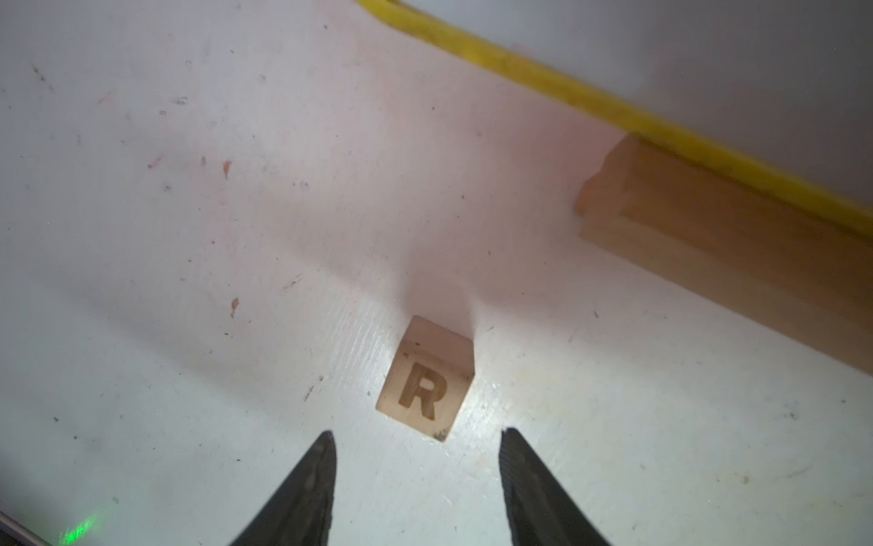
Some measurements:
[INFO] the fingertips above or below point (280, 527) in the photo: Above.
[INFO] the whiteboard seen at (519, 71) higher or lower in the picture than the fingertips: Higher.
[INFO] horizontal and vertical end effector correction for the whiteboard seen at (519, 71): 3.5 cm right, then 10.0 cm up.
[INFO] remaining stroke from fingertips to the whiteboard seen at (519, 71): 7.2 cm.
